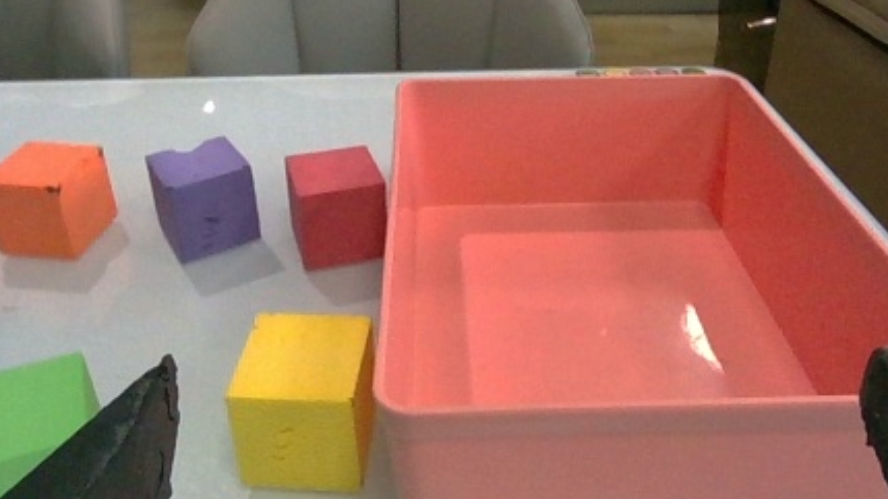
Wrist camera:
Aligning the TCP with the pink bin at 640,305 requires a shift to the right.
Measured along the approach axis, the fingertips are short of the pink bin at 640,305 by 0.34 meters.
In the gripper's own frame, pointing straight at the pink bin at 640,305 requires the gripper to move down.
